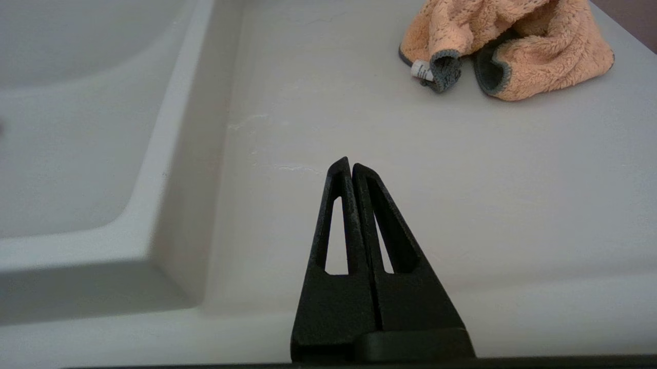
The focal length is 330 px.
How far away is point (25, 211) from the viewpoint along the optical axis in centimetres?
25.8

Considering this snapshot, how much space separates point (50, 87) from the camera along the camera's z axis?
0.368 meters

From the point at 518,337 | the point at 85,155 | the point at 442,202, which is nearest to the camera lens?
the point at 518,337

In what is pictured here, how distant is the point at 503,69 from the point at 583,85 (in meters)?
0.079

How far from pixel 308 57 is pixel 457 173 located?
0.182m

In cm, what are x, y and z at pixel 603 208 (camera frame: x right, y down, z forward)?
(17.4, 1.5, 20.8)

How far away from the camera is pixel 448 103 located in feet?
0.882

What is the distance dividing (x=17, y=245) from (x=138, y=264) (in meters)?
0.056

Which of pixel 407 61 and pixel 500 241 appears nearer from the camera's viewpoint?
pixel 500 241

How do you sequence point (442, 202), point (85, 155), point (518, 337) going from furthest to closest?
point (85, 155)
point (442, 202)
point (518, 337)

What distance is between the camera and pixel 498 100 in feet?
0.877

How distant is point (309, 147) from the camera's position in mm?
250

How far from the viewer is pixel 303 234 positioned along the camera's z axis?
212mm

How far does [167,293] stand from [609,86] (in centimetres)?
36.0

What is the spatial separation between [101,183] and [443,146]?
273 mm

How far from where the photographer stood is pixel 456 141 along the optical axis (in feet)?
0.807

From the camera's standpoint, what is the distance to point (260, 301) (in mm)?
190

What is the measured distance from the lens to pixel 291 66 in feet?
1.014

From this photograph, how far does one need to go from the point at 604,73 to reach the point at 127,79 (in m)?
0.456

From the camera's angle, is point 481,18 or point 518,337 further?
point 481,18

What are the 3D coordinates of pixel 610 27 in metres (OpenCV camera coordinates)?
(0.271, -0.154, 0.316)

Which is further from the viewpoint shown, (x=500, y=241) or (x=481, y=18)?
(x=481, y=18)

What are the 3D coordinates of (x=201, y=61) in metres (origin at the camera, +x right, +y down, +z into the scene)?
(-0.092, -0.089, 0.236)
